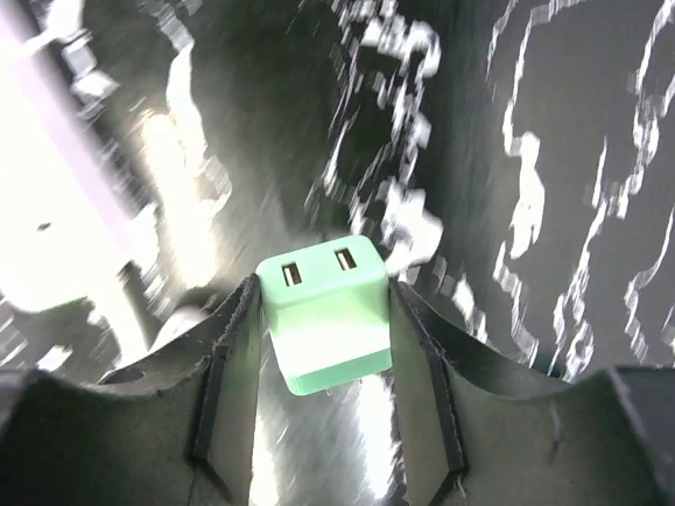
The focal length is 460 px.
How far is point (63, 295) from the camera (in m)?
0.196
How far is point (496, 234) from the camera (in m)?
0.211
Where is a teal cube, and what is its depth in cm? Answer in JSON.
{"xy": [324, 290], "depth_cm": 13.5}
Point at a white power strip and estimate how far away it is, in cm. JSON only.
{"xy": [42, 223], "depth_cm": 18.2}
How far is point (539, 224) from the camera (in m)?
0.209
